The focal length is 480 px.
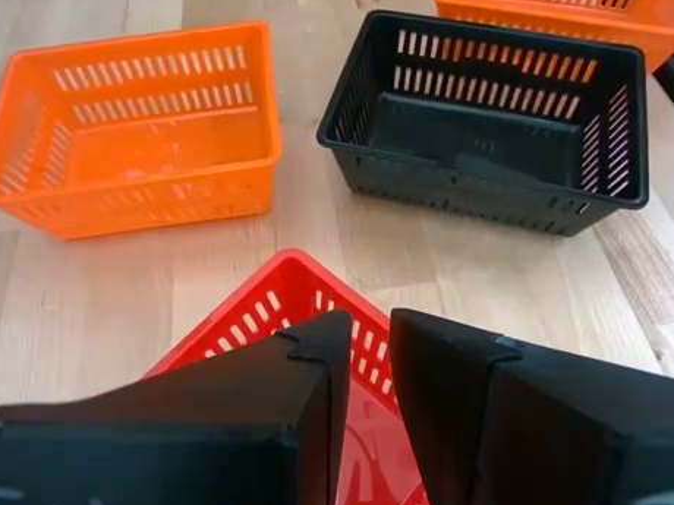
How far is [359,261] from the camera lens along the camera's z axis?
276mm

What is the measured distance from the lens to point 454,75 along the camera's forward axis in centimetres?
32.8

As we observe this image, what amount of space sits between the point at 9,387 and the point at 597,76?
1.254ft

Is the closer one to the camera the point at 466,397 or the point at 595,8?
the point at 466,397

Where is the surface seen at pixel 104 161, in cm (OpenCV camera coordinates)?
(-16.4, -6.4, 33.1)

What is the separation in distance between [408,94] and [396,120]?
0.082 feet

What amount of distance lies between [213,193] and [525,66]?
0.705 ft

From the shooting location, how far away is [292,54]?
0.391 metres

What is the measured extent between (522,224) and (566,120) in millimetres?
96

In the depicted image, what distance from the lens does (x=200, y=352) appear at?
0.200m

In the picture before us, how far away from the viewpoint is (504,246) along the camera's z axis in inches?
11.09

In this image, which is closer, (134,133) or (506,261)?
(506,261)

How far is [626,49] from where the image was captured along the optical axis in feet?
0.919

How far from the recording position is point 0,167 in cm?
26.5

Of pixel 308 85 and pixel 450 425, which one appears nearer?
pixel 450 425

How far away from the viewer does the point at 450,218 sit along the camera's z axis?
0.293 meters

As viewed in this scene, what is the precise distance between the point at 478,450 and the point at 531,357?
0.59 inches

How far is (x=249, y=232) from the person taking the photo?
0.293 metres

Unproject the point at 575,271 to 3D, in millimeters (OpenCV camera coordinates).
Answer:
(135, 11, 272)

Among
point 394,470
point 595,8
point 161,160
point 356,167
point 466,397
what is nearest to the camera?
point 466,397

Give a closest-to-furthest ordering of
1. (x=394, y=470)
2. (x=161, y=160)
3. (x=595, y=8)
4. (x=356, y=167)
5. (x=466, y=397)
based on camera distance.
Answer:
(x=466, y=397) → (x=394, y=470) → (x=356, y=167) → (x=161, y=160) → (x=595, y=8)

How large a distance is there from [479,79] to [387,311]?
0.588 feet

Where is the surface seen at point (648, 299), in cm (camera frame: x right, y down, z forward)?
(17.1, 2.6, 26.2)
